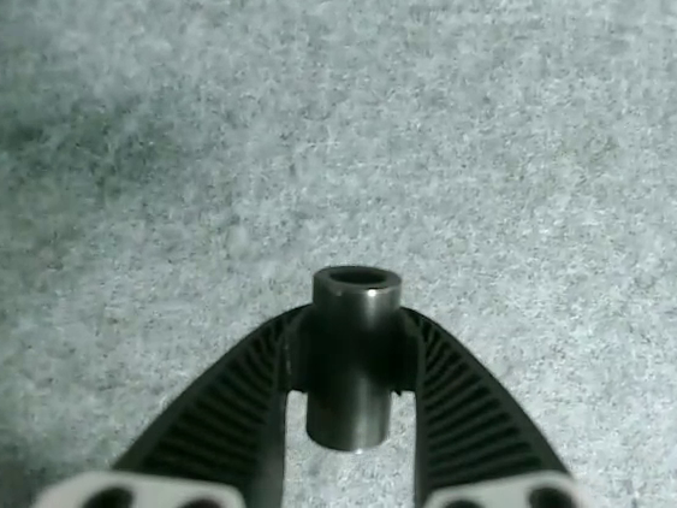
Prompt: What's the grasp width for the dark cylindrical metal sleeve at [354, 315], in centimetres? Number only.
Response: 1.8

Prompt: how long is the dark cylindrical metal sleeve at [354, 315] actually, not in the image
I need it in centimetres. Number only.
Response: 4.1

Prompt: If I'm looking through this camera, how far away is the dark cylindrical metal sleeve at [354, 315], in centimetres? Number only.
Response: 11.5

